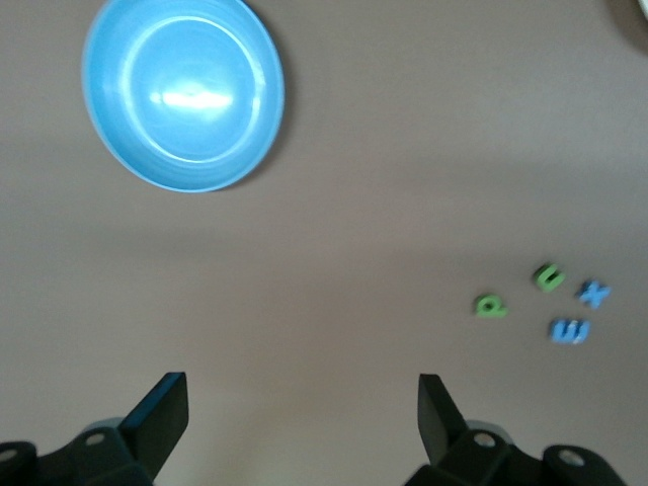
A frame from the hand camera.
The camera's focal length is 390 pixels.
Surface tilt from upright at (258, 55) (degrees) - 67 degrees
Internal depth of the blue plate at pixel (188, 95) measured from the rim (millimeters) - 19 mm
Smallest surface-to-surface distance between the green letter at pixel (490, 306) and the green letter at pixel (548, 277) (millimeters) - 40 mm
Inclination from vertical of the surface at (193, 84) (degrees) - 90 degrees
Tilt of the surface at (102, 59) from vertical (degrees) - 62 degrees
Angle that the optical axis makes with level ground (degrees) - 74 degrees
